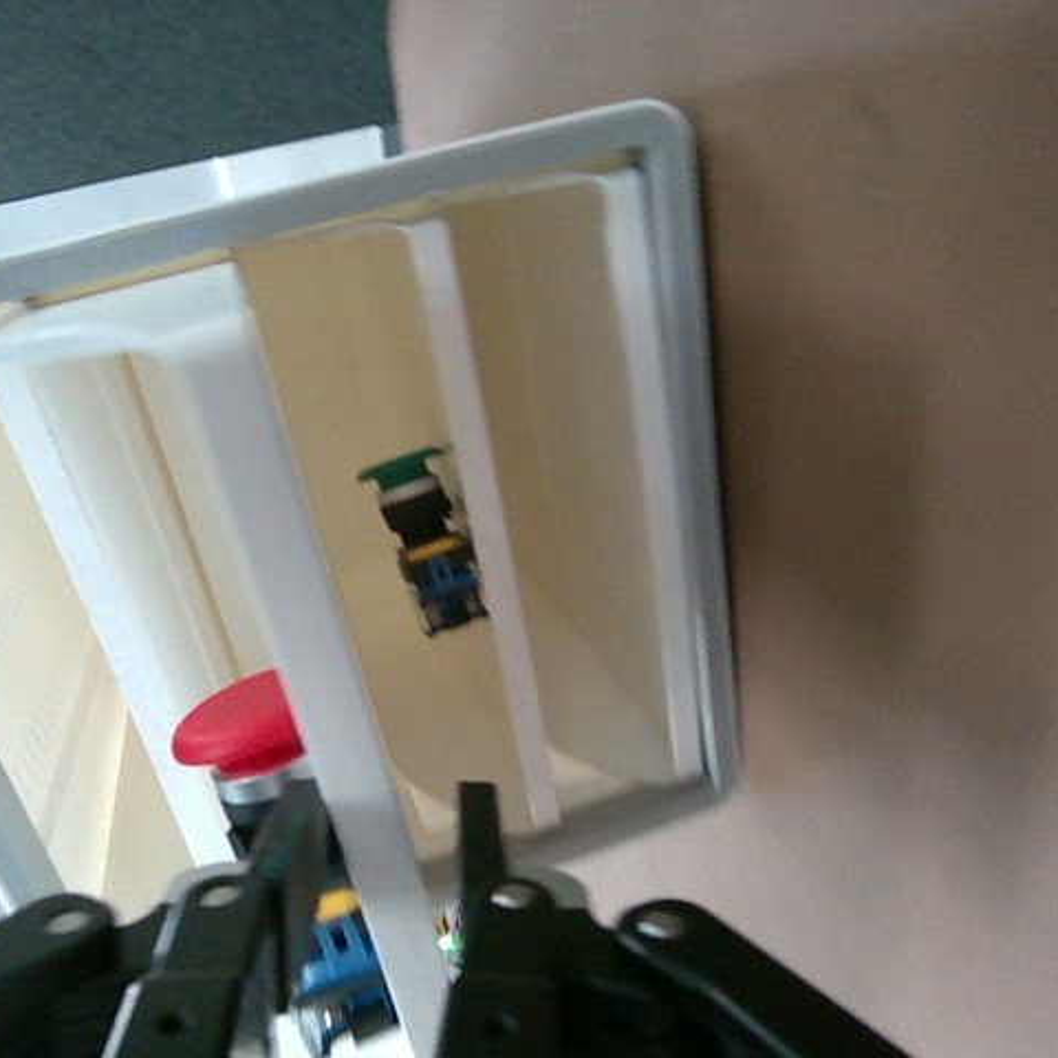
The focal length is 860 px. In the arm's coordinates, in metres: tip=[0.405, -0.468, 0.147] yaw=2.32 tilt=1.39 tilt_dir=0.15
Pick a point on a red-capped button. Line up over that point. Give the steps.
Red-capped button: at (243, 737)
Spot straight below the gripper: (385, 861)
Error right in the image ≈ -0.031 m
Error up in the image ≈ 0.006 m
Image right, in the arm's axes = (cos(yaw), sin(yaw)) = (cos(2.32), sin(2.32)) = (-0.681, 0.732)
Image up, in the arm's axes = (-sin(yaw), cos(yaw)) = (-0.732, -0.681)
Move = error right · image right + error up · image up = -0.031 · (-0.681, 0.732) + 0.006 · (-0.732, -0.681) = (0.017, -0.027) m
New position = tip + move = (0.405, -0.468) + (0.017, -0.027) = (0.422, -0.495) m
Length of the move = √(0.017² + (-0.027)²) = 0.032 m
Already lined up (within 0.02 m)? 0.032 ≥ 0.02, so no
